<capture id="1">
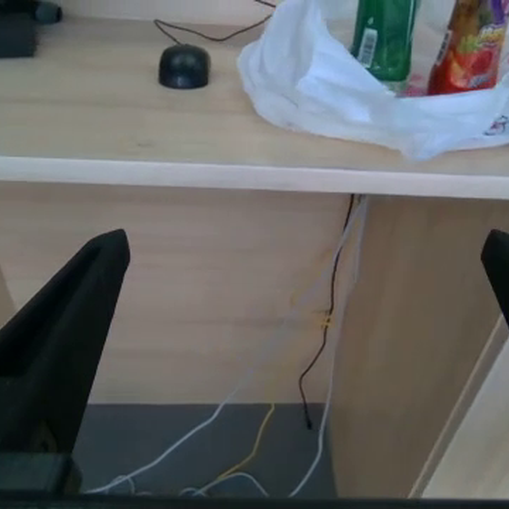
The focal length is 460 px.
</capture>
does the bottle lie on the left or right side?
Right.
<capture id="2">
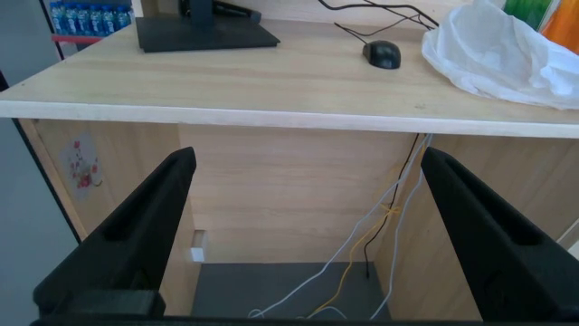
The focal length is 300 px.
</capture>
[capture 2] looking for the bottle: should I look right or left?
Left.
